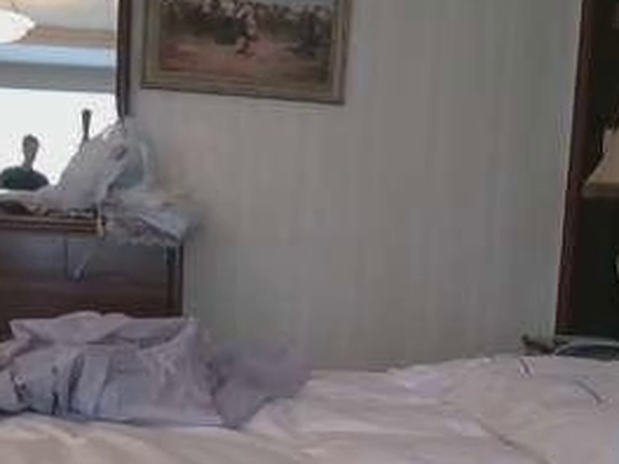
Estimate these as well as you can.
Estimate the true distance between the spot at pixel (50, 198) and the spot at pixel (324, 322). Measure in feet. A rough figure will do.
4

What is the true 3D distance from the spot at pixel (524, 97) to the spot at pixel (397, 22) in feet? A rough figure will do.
2

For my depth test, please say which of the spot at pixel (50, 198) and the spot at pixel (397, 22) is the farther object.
spot at pixel (397, 22)

